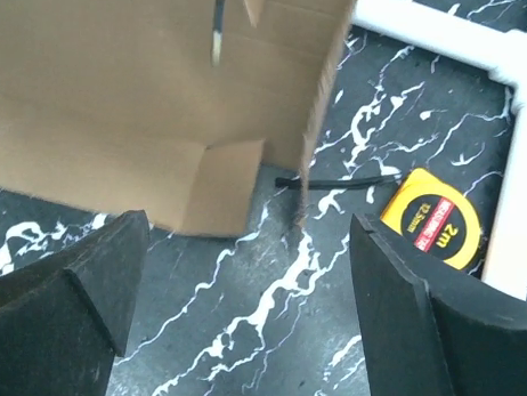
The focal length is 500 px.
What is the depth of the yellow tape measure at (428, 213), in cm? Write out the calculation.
Physical span ≈ 5.7 cm
Opposite edges: (397, 192), (479, 247)
Span in pixels = √((479 − 397)² + (247 − 192)²) = 99 px
Depth = focal length × physical span / span in pixels = 500 × 5.7 / 99 = 28.8 cm
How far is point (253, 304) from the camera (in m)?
0.296
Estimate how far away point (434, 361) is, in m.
0.076
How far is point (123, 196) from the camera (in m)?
0.309
